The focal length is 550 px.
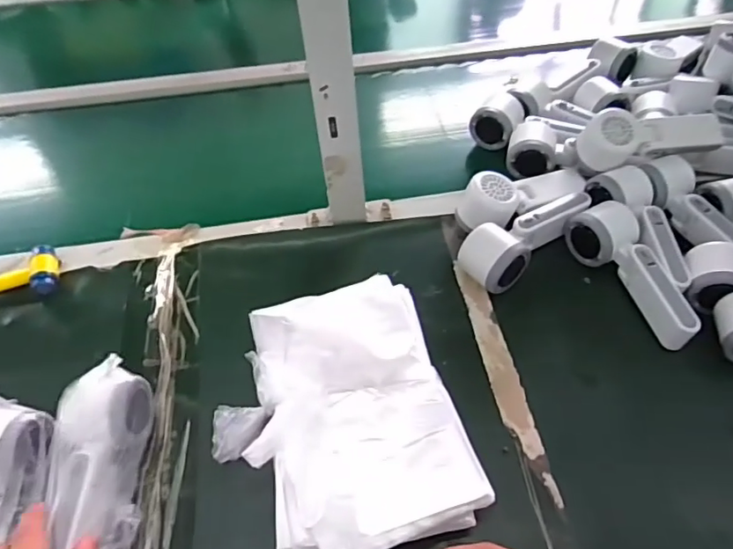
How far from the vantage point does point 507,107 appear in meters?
0.70

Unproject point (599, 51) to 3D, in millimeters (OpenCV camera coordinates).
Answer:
(327, -313, 756)

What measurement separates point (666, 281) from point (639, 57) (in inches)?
16.15

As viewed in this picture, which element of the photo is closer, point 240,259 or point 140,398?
point 140,398

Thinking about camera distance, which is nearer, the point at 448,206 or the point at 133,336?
the point at 133,336

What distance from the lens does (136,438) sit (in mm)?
474

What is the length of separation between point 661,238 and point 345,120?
1.122 ft

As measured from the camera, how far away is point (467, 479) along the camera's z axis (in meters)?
0.41

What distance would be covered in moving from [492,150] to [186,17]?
0.77 m

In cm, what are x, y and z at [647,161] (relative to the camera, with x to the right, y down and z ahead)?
(31.4, -12.7, 60.1)

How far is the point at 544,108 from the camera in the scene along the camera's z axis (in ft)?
2.35

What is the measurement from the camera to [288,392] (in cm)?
44.0

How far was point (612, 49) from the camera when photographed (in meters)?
0.75

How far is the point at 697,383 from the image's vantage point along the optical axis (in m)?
0.49

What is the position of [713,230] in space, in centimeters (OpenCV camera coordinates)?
(36.6, -4.6, 56.2)

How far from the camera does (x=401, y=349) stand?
1.490ft

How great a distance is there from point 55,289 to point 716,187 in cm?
71.9

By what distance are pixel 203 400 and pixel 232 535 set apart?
12.0cm

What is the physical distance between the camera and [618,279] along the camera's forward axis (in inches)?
22.21

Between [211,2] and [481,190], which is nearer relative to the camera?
[481,190]

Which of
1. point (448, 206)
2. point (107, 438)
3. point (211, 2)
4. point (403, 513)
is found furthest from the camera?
point (211, 2)

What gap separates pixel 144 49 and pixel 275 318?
1.72m

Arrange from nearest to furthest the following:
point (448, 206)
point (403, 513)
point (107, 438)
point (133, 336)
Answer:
point (403, 513) → point (107, 438) → point (133, 336) → point (448, 206)
